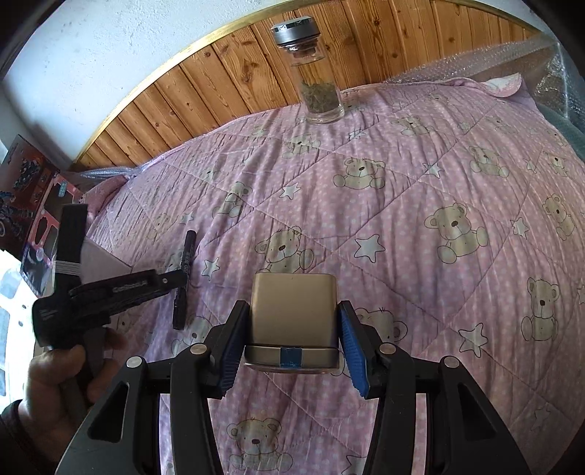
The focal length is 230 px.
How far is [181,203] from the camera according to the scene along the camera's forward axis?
35.5 centimetres

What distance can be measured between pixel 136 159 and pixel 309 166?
0.637 metres

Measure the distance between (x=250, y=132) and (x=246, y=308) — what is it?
0.389m

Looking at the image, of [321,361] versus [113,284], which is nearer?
[321,361]

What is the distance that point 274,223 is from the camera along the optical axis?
0.820 feet

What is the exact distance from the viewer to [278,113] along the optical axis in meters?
0.404

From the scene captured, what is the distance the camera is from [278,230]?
0.797 feet

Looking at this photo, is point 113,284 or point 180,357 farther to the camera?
point 113,284

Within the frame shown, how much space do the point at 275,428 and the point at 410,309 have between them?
14.5 cm

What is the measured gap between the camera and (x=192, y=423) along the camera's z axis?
0.043 meters

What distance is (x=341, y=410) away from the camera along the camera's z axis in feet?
0.433

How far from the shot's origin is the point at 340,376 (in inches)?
5.80

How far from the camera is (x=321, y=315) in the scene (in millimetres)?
108

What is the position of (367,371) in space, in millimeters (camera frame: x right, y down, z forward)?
(27, 44, 69)

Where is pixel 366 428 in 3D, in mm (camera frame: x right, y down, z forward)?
(54, 131, 117)

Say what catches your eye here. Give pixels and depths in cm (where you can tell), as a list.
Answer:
- colourful box [33, 205]
- gold metal tin [293, 322]: 10.7 cm

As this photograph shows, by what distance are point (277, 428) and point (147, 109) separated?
69.7 centimetres
